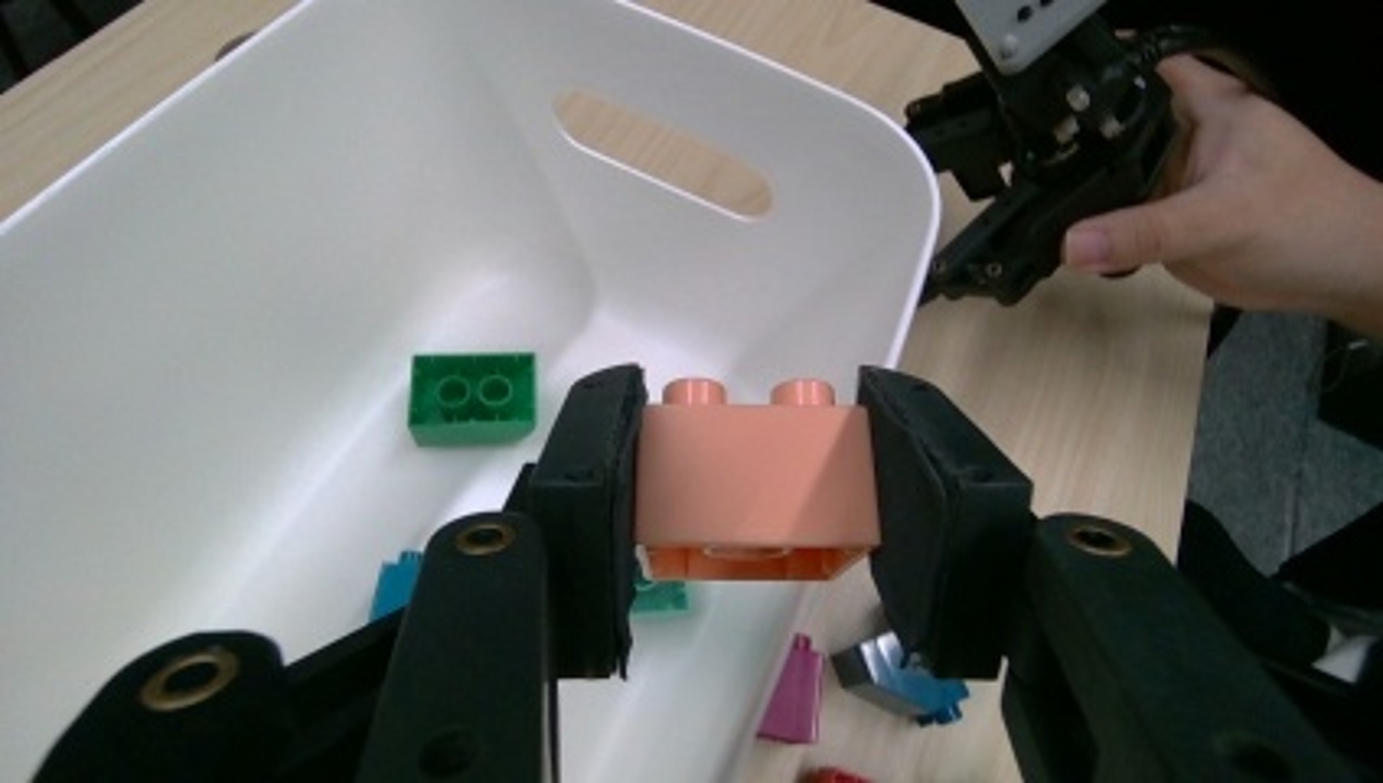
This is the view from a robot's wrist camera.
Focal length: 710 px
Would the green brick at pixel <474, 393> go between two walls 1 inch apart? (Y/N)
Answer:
N.
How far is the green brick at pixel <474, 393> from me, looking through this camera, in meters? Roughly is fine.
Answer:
0.28
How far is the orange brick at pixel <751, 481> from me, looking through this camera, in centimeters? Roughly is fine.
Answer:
10
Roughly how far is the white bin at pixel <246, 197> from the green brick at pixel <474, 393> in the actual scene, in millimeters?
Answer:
106
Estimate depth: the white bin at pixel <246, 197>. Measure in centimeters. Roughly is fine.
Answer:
20
